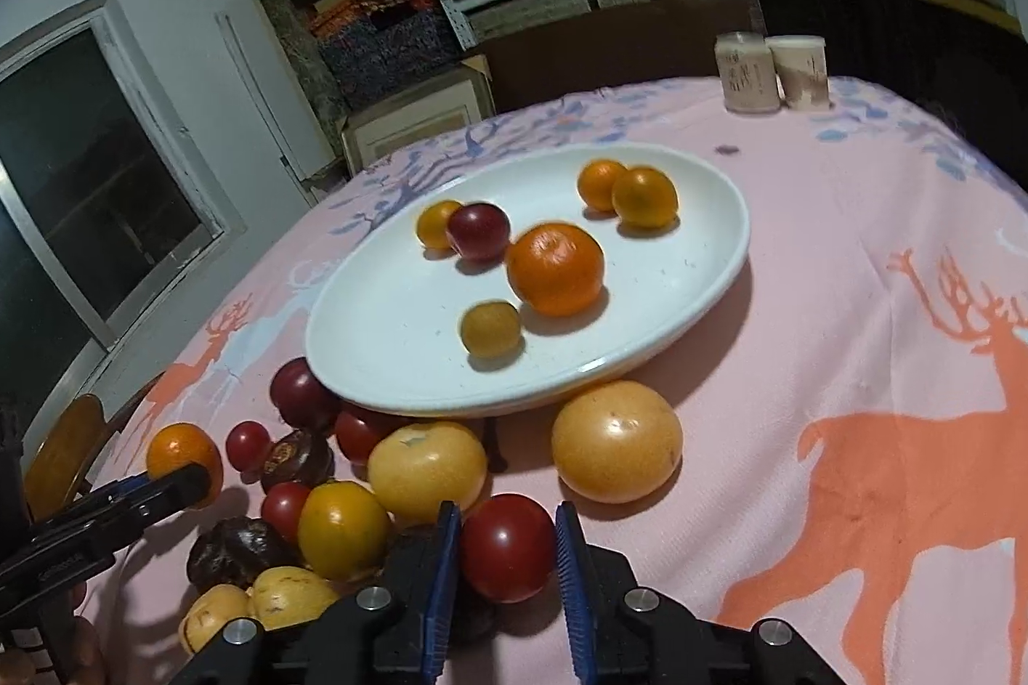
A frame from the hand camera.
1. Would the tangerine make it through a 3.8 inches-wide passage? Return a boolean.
true
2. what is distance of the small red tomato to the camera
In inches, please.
Roughly 4.5 inches.
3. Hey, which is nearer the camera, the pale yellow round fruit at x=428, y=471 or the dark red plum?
the pale yellow round fruit
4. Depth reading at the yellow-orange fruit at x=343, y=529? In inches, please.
Its depth is about 5.6 inches.
